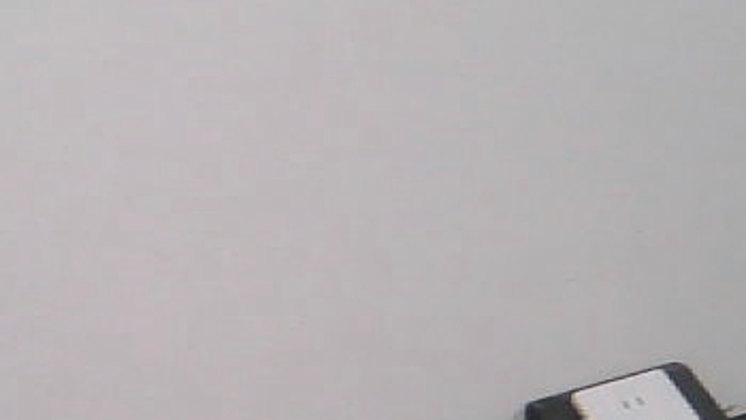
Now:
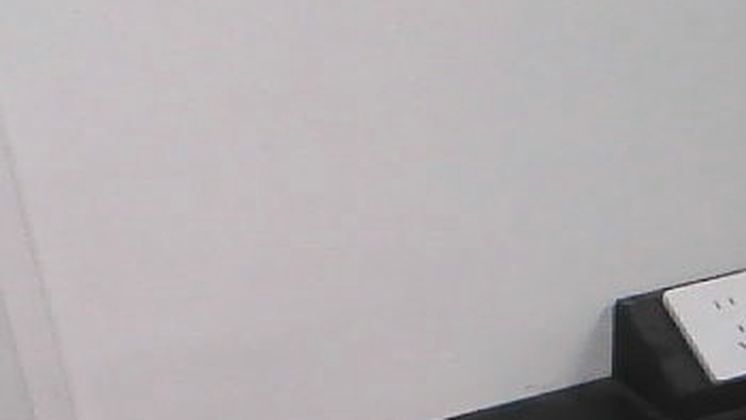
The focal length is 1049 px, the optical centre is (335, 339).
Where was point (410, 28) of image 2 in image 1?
[309, 140]
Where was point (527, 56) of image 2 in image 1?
[426, 165]
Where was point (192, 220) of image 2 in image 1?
[91, 336]
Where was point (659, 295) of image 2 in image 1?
[568, 397]
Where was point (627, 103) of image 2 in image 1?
[527, 209]
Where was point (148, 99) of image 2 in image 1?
[41, 213]
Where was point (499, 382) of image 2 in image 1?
out of view
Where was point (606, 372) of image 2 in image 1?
out of view
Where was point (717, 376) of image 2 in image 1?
out of view
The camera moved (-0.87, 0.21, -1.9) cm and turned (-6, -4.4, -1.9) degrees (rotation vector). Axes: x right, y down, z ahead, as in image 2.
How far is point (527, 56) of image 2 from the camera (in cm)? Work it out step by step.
In image 1: (426, 165)
Lens distortion: small
Corrected for the turn = (426, 165) rotated by (6, 4.4, 1.9) degrees = (519, 52)
Parallax in x = 519 - 527 = -8 px, too small to triangulate
Depth by eye ≈ 72.5 cm
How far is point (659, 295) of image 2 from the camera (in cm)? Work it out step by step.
In image 1: (568, 397)
Lens distortion: small
Corrected for the turn = (568, 397) rotated by (6, 4.4, 1.9) degrees = (654, 296)
Parallax in x = 654 - 659 = -5 px, too small to triangulate
Depth by eye ≈ 82.2 cm
